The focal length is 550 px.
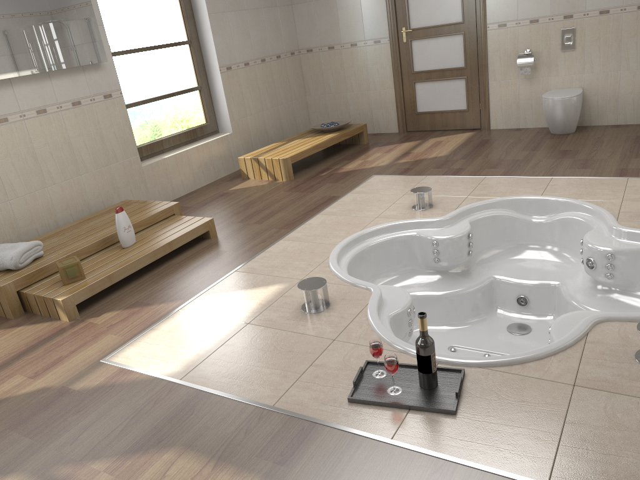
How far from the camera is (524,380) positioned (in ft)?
6.74

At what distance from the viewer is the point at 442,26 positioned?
583cm

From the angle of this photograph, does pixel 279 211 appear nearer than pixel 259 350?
No

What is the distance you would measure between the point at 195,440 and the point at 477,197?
9.01 ft

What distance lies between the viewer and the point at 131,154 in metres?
4.78

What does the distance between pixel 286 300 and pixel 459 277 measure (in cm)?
135

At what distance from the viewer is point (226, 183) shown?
18.1 ft

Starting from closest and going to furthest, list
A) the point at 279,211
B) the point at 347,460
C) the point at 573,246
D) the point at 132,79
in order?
1. the point at 347,460
2. the point at 573,246
3. the point at 279,211
4. the point at 132,79

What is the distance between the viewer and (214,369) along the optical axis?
2443mm

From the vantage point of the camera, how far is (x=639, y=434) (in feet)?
5.69

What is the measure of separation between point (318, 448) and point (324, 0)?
5.66 m

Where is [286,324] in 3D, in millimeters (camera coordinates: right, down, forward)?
(-164, 412, 2716)

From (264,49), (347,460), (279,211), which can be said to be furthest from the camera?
(264,49)

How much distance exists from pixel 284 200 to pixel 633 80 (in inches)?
135

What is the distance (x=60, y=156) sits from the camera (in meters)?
4.22

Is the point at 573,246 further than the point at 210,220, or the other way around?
the point at 210,220

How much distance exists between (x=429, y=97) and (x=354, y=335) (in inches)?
171

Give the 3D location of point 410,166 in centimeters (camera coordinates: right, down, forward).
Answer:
(83, -67, 506)

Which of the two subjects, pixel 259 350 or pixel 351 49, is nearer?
pixel 259 350

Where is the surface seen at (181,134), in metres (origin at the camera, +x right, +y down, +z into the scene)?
(-1.36, -1.04, 5.46)

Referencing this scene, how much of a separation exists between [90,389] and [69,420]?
21 centimetres

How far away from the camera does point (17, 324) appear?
3173mm

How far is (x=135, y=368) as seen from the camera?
2538 millimetres
